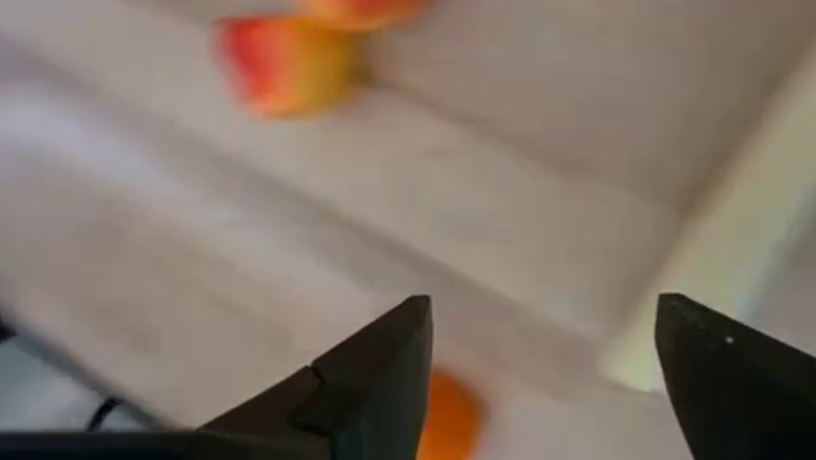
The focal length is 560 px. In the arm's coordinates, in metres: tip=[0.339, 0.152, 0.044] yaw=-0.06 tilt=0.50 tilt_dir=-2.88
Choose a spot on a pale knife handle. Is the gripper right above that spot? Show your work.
Pale knife handle: at (740, 232)
Going straight down, the gripper lands at: (608, 222)
Gap right in the image ≈ 0.031 m
Gap up in the image ≈ 0.009 m
Image right, in the arm's axes = (cos(yaw), sin(yaw)) = (cos(-0.06), sin(-0.06)) = (0.998, -0.060)
Image up, in the arm's axes = (-sin(yaw), cos(yaw)) = (0.060, 0.998)
Move = gap right × image right + gap up × image up = 0.031 × (0.998, -0.060) + 0.009 × (0.060, 0.998) = (0.031, 0.007) m
New position = tip + move = (0.339, 0.152) + (0.031, 0.007) = (0.370, 0.159) m
Length of the move = √(0.031² + 0.007²) = 0.032 m
Lined up (within 0.02 m)? 0.032 ≥ 0.02, so no
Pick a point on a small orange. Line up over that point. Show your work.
Small orange: at (453, 422)
Going straight down, the gripper lands at: (608, 222)
Gap right in the image ≈ -0.037 m
Gap up in the image ≈ -0.074 m
Image right, in the arm's axes = (cos(yaw), sin(yaw)) = (cos(-0.06), sin(-0.06)) = (0.998, -0.060)
Image up, in the arm's axes = (-sin(yaw), cos(yaw)) = (0.060, 0.998)
Move = gap right × image right + gap up × image up = -0.037 × (0.998, -0.060) + (-0.074) × (0.060, 0.998) = (-0.041, -0.072) m
New position = tip + move = (0.339, 0.152) + (-0.041, -0.072) = (0.298, 0.080) m
Length of the move = √((-0.041)² + (-0.072)²) = 0.083 m
Already lined up (within 0.02 m)? 0.083 ≥ 0.02, so no
